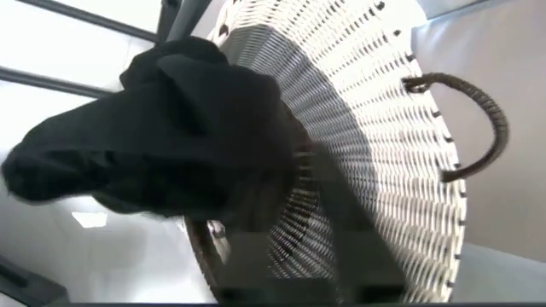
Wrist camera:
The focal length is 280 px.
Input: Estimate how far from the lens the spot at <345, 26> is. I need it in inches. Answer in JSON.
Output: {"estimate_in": 13.6}
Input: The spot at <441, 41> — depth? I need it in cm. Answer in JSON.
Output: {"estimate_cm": 96.4}
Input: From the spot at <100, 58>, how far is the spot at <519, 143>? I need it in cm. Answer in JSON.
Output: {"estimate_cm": 108.2}
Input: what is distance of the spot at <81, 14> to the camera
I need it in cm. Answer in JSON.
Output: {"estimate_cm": 53.3}
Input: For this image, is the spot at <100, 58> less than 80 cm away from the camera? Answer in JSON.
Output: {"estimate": true}
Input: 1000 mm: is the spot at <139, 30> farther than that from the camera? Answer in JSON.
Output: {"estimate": false}
